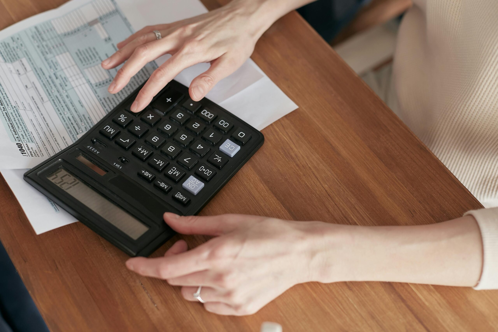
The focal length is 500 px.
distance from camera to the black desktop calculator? 21.5 inches
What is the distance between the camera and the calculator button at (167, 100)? 23.4 inches
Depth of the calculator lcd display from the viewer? 20.4 inches
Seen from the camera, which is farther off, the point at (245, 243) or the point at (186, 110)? the point at (186, 110)
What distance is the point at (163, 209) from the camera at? 20.5 inches
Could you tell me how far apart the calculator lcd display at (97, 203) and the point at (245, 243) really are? 6.3 inches
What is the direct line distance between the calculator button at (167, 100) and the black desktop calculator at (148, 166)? 3.6 inches
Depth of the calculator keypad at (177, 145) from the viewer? 22.0 inches
